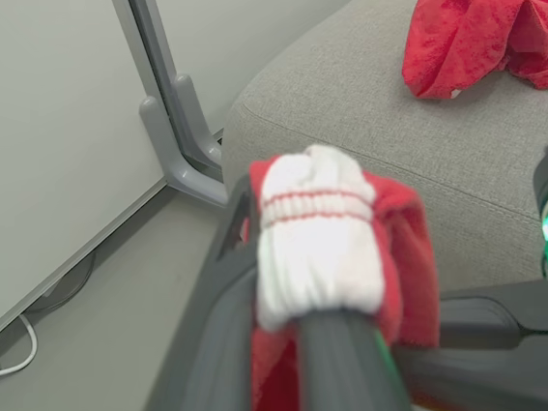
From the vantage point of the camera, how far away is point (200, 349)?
6.3 cm

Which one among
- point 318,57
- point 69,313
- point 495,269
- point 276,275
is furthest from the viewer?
point 69,313

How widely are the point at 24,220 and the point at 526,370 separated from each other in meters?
0.701

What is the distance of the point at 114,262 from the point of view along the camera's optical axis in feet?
2.782

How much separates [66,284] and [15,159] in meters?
0.274

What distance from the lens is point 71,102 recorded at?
0.666 m

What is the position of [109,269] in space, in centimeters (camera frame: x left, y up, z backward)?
(28.5, -11.1, -84.1)

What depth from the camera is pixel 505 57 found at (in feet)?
1.402

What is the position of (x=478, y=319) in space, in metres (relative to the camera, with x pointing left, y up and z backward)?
(-0.054, -0.030, -0.125)

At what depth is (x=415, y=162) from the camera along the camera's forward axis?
0.420 metres

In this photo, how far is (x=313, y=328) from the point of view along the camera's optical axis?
64 mm

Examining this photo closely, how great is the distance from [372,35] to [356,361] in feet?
1.818

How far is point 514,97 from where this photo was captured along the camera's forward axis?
16.59 inches

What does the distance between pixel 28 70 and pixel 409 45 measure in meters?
0.479

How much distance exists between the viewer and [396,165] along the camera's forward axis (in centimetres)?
42.8

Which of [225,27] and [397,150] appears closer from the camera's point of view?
[397,150]

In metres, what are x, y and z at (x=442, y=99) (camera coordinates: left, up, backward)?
(-0.159, 0.100, -0.430)

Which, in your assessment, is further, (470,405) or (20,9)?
(20,9)

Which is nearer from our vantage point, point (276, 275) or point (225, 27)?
point (276, 275)

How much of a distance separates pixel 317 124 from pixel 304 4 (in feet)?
2.110

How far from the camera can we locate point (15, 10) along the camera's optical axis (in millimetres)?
556

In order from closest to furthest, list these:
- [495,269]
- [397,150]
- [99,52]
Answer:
[495,269] → [397,150] → [99,52]

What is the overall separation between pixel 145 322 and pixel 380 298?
739 mm
